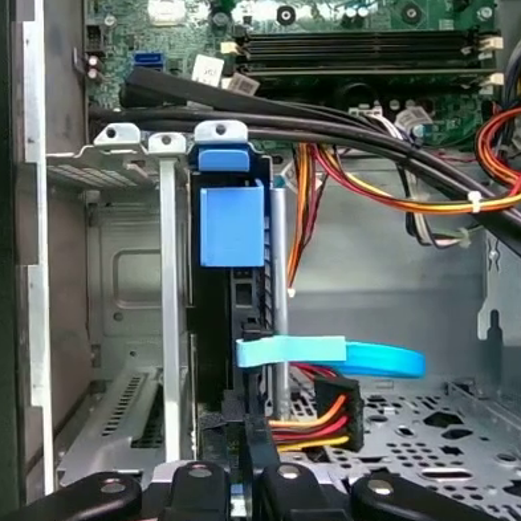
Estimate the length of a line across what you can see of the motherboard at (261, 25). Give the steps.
Real size ≈ 24.1 cm
Edge pixels: (88, 25), (493, 25)
Size in pixels = 493 - 88 = 405 px
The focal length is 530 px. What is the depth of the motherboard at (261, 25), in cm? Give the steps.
Distance from the camera = focal length * real size / size in pixels = 530 * 24.1 / 405 = 31.5 cm
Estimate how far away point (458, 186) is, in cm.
23.9
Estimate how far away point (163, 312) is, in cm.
17.6
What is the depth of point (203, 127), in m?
0.171
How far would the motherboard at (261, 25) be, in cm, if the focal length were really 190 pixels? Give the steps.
Distance from the camera = focal length * real size / size in pixels = 190 * 24.1 / 405 = 11.3 cm
